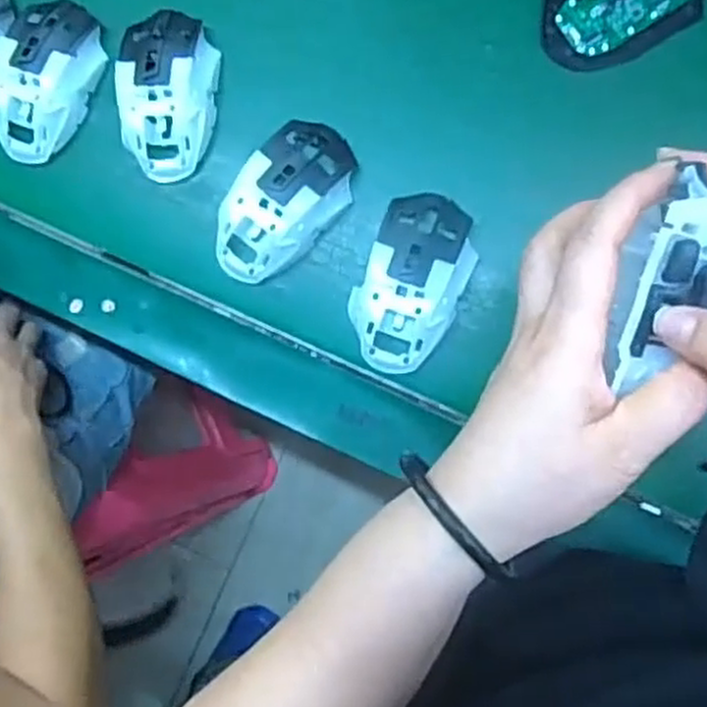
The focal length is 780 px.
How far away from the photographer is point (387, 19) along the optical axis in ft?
1.73

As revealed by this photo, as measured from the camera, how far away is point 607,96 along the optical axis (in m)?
0.51

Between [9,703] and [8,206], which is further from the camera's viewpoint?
[8,206]

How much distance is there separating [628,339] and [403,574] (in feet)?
0.38

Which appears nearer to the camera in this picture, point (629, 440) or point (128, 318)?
point (629, 440)

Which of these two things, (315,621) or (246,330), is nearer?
(315,621)

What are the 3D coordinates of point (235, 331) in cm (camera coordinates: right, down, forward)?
(-8.2, -1.6, 53.7)

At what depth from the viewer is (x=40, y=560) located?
0.54m

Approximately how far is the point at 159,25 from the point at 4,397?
301 mm

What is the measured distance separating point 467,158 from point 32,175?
1.025 feet

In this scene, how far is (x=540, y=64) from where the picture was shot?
0.51 meters

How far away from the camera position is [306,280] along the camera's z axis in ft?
1.74

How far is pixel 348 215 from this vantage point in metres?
0.53

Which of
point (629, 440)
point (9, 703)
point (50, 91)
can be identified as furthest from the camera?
point (50, 91)

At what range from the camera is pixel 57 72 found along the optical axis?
1.720 ft

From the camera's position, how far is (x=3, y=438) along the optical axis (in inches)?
22.48

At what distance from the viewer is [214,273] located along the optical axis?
0.54 m

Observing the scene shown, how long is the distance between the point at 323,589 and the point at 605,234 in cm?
16.5

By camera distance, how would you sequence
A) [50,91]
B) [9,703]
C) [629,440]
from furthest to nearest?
[50,91]
[9,703]
[629,440]

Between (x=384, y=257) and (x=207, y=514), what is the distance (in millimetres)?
807

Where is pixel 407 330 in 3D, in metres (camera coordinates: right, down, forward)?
(0.034, -0.015, 0.498)

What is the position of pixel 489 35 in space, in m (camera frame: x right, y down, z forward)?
(0.092, -0.215, 0.518)

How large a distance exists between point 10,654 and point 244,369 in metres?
0.23
